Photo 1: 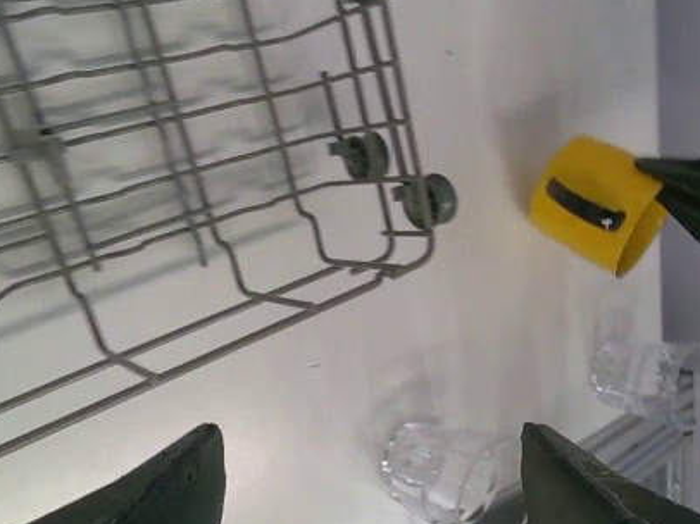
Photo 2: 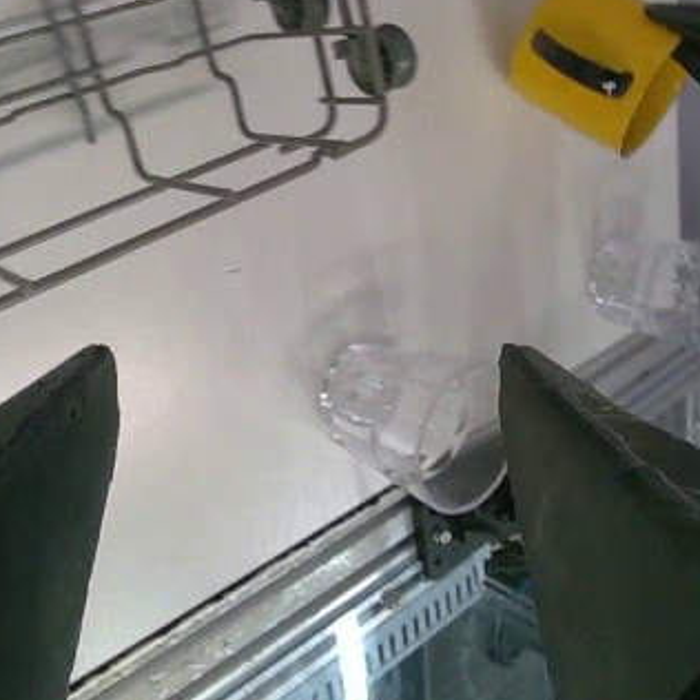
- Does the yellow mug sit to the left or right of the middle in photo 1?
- right
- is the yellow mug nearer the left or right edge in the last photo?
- right
